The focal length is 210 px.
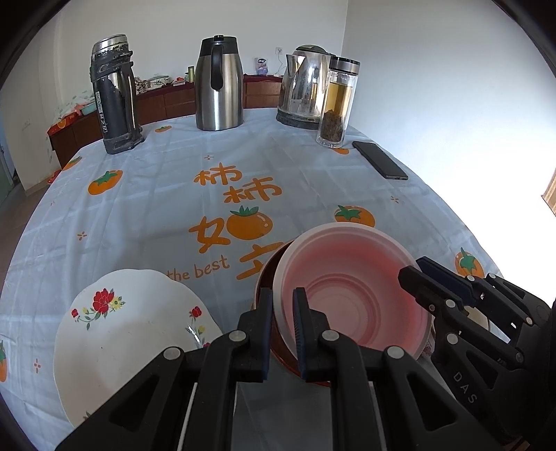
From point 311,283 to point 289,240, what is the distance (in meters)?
0.087

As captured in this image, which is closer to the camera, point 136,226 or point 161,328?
point 161,328

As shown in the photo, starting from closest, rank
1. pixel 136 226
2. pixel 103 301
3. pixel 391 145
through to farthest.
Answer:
pixel 103 301, pixel 136 226, pixel 391 145

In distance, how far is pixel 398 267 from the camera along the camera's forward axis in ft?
0.491

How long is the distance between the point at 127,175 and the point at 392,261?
456 millimetres

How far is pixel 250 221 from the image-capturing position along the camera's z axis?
267 millimetres

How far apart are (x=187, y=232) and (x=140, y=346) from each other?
14.9 centimetres

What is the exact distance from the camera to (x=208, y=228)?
0.254 m

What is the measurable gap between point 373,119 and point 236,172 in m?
2.091

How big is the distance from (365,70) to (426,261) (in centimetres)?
246.7

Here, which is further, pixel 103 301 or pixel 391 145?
pixel 391 145

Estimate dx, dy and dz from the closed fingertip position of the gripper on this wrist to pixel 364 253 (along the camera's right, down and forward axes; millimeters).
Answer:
(68, -23, 35)

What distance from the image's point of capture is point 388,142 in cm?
168.9

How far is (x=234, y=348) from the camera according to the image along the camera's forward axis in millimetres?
71

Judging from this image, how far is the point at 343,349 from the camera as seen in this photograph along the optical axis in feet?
0.228

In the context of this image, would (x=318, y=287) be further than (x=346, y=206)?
No

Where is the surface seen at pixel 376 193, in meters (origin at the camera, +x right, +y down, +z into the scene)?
(0.168, -0.081, 0.343)

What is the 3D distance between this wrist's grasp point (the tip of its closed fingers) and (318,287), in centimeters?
5.6

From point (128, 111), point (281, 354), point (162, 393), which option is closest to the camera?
point (162, 393)

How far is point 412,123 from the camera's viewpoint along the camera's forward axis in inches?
52.43

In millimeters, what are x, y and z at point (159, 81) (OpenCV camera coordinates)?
(-1228, -1604, 1466)

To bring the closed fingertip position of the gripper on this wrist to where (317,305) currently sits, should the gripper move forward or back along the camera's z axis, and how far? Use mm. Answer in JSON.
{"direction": "forward", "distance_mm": 39}

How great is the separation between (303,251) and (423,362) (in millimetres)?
172

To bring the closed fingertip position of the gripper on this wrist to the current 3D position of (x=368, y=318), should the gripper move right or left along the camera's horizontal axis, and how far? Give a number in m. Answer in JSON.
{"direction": "right", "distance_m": 0.074}

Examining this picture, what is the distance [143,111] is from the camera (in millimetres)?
1491

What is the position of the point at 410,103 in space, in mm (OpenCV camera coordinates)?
(1086, -1134, 1269)

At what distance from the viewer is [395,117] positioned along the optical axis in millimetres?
1491
